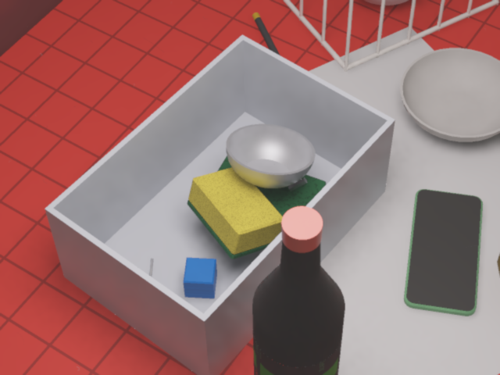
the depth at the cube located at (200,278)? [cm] 105.9 cm.
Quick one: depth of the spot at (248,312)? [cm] 101.0 cm.
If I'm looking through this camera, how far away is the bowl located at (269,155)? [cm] 112.2 cm.
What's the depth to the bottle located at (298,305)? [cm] 82.0 cm.
